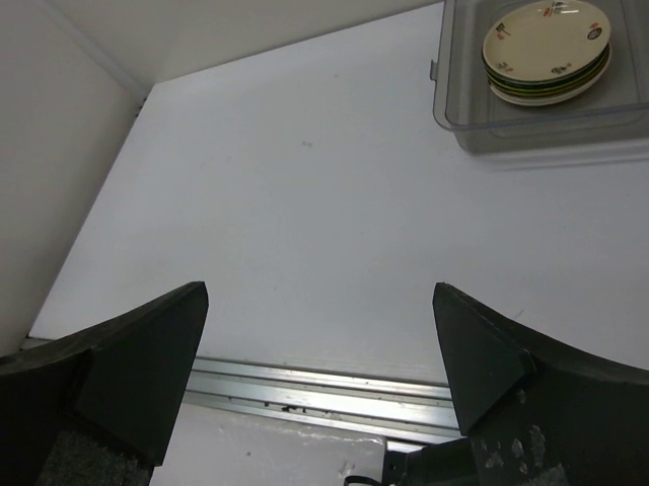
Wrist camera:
Say the depth of the point at (x=345, y=248). Roughly is fine. 57 centimeters, roughly.
What's the as-the-crow-flies distance from the point at (x=401, y=59) to the point at (x=345, y=248)? Roughly is fine. It's about 38 centimeters.
What depth does the camera see the point at (x=109, y=460) at? Roughly is fine. 9 centimeters or so.
Let me check the distance from the point at (x=95, y=192) to the point at (x=589, y=68). Roughly is fine. It's about 103 centimeters.
How far off is the point at (x=589, y=68) from whoever took this picture? Roughly is fine. Depth: 50 centimeters.
Out of the point at (x=401, y=59) and the point at (x=82, y=134), which one is the farther away? The point at (x=82, y=134) sits farther back.
